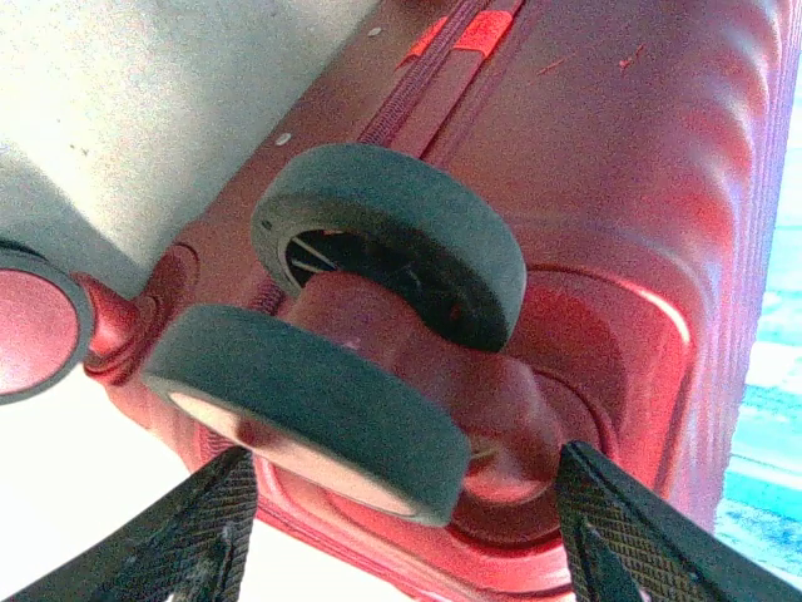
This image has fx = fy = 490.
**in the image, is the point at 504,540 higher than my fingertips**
No.

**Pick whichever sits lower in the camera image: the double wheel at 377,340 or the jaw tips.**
The jaw tips.

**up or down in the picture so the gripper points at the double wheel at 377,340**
Up.

